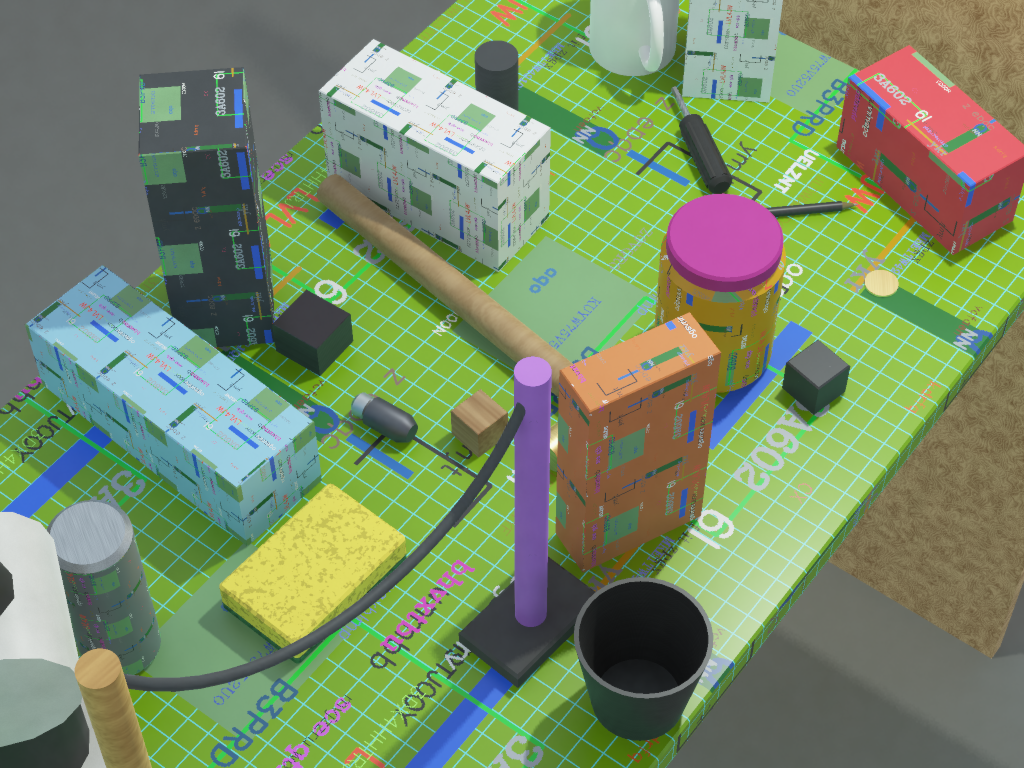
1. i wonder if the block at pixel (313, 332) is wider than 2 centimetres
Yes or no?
Yes
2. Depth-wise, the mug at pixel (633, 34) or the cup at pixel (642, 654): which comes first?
The cup
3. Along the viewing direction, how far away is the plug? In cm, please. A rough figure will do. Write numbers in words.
One hundred forty-six centimetres
